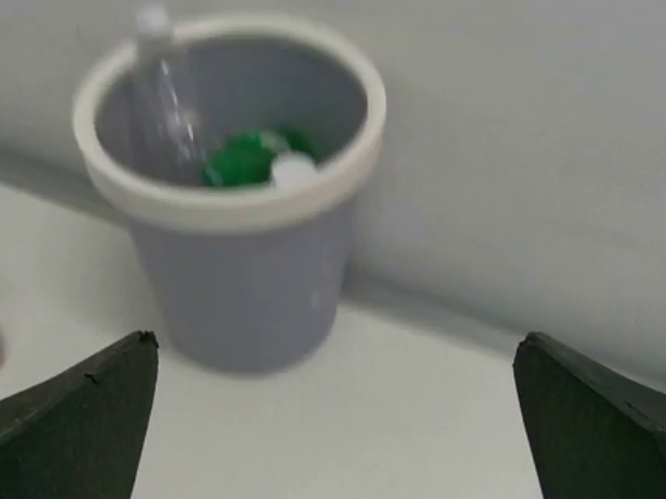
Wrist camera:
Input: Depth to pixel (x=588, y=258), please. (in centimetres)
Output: Roughly 62.2 centimetres.
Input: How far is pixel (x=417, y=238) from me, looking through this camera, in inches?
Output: Roughly 27.5 inches.
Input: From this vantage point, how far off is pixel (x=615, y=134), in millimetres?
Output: Roughly 530 millimetres.
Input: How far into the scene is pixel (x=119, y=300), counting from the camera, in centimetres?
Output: Roughly 70.6 centimetres.
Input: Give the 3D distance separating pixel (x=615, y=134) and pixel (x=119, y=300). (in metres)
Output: Roughly 0.547 metres.
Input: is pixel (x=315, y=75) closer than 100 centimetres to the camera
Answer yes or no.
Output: Yes.
